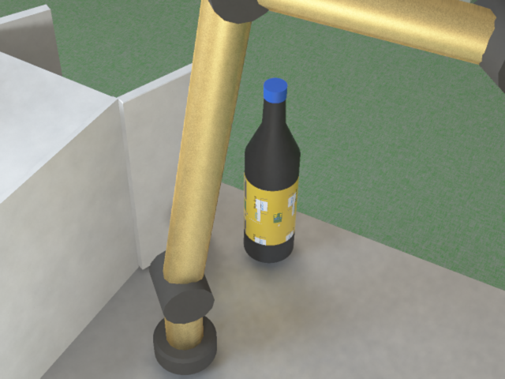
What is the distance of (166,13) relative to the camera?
119.53 inches

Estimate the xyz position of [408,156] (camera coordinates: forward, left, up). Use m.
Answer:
(2.510, -0.465, 0.098)

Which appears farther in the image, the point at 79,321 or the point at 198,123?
the point at 79,321

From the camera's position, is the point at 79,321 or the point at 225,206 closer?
the point at 79,321

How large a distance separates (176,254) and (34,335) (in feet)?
0.741

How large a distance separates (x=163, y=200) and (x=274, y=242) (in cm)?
17.3

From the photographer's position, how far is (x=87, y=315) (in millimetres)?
1151

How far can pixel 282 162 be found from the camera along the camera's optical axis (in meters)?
1.110

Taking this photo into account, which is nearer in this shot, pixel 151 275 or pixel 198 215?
pixel 198 215

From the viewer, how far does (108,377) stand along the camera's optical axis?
110.1 centimetres

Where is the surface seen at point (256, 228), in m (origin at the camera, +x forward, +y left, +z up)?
(1.199, -0.005, -0.056)

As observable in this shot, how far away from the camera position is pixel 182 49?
287.9cm

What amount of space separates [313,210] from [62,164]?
4.728 ft

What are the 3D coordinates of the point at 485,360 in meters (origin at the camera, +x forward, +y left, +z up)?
(1.129, -0.313, -0.229)

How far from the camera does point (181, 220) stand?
0.934 metres

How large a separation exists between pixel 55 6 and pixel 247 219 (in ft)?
6.897

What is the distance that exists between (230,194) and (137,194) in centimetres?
25.0

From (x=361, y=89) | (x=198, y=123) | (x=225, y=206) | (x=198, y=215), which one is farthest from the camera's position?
(x=361, y=89)

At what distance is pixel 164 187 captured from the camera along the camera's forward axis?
1152 millimetres

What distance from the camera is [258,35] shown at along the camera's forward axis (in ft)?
9.667

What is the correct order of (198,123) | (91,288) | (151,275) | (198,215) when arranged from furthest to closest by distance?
(91,288), (151,275), (198,215), (198,123)

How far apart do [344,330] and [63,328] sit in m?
0.379

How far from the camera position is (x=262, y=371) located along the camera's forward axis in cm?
111.1
